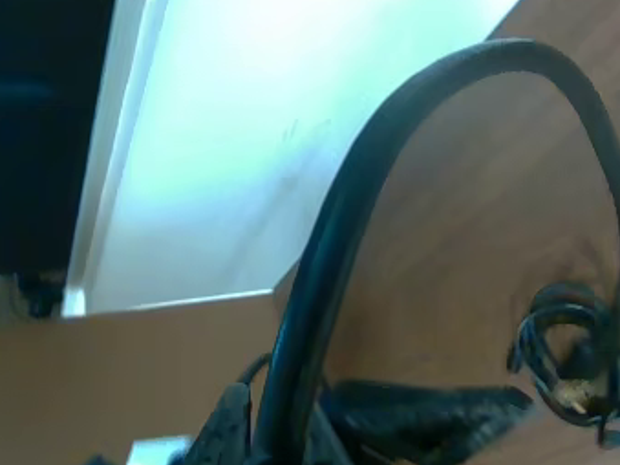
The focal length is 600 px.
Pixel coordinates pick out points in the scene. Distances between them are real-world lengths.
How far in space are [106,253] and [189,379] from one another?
1.022 ft

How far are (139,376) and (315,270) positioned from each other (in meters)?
1.014

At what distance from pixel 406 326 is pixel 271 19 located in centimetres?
45.2

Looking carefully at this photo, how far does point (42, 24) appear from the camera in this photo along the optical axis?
1.064 m

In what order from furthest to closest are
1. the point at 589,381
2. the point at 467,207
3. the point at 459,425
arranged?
the point at 467,207 → the point at 589,381 → the point at 459,425

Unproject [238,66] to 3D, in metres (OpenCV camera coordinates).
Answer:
(-0.072, -0.165, 0.583)

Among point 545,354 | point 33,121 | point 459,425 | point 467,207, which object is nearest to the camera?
point 459,425

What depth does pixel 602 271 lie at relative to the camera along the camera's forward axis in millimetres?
558

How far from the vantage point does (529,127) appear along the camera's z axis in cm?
61.3

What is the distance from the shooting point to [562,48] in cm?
57.3

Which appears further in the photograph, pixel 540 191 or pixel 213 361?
pixel 213 361

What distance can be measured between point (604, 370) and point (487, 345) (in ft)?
0.468

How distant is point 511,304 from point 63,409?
2.352 ft

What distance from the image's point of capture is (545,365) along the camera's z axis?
0.618m

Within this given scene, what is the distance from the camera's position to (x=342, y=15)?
563 millimetres

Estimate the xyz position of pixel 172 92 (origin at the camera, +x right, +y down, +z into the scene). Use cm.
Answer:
(-13.9, -14.1, 58.7)

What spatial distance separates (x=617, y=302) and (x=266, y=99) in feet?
1.292

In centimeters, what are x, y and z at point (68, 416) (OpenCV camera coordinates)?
(-39.3, 29.9, 94.7)

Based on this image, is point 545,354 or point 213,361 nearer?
point 545,354

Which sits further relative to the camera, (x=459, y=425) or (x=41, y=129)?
(x=41, y=129)

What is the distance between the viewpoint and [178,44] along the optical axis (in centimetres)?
53.2

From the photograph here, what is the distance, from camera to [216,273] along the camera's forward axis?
104.5 centimetres

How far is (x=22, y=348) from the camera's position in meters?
0.974
